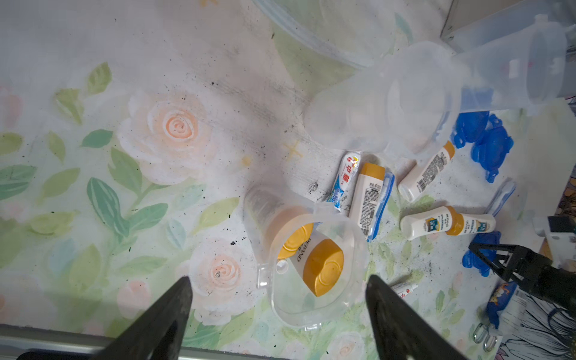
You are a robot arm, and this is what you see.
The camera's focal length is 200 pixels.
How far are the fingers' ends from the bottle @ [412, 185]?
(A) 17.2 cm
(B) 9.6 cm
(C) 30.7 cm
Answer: (C)
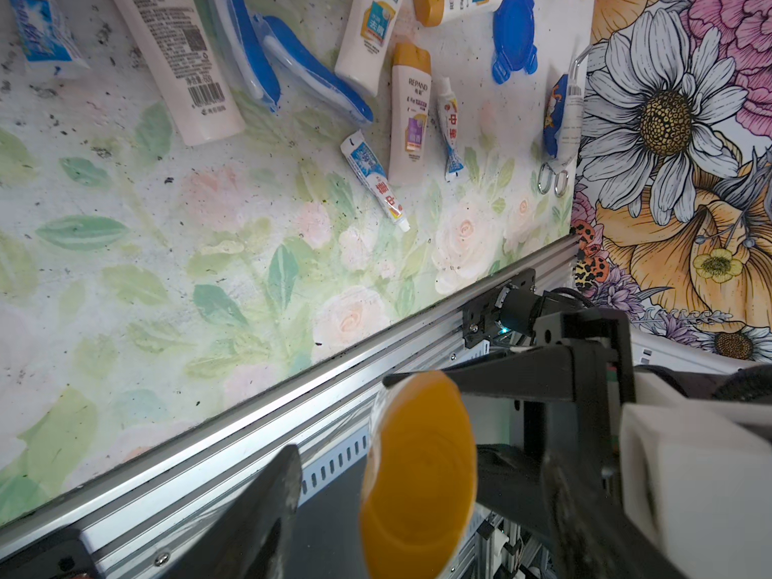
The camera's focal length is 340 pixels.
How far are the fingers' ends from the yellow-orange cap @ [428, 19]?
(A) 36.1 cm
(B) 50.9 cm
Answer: (A)
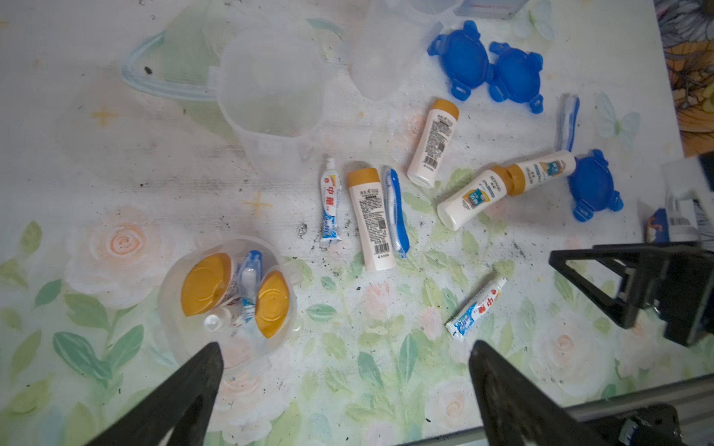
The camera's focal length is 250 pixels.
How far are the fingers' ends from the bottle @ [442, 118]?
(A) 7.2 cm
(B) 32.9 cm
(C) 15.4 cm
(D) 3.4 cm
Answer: (B)
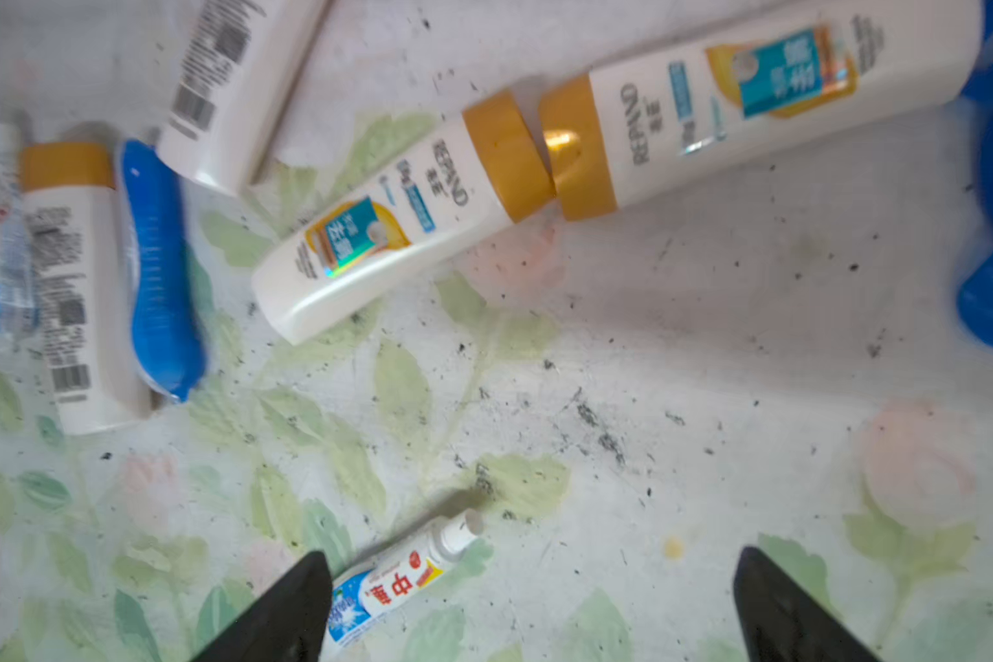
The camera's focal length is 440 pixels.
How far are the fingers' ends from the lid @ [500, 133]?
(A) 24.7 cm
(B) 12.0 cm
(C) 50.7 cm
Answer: (B)
